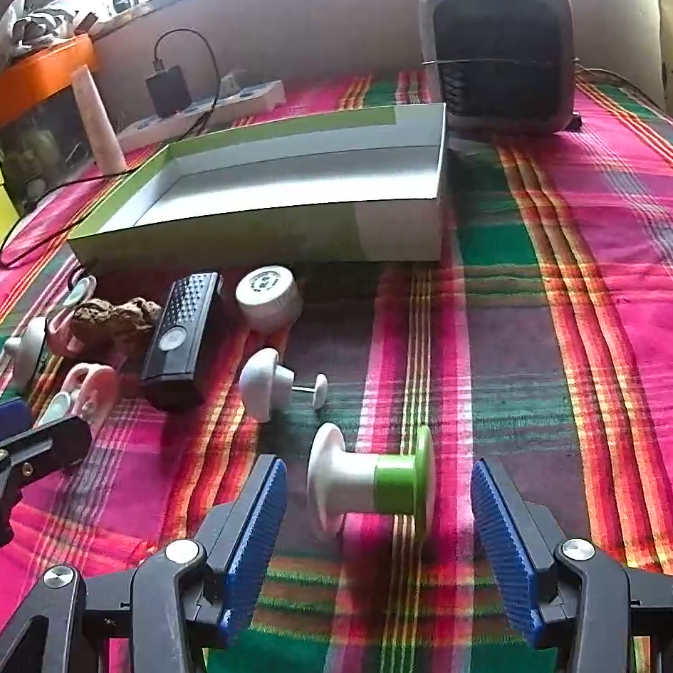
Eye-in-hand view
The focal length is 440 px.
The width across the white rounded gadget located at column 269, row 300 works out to 0.026 m.
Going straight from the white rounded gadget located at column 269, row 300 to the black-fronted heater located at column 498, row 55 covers 0.248 m.
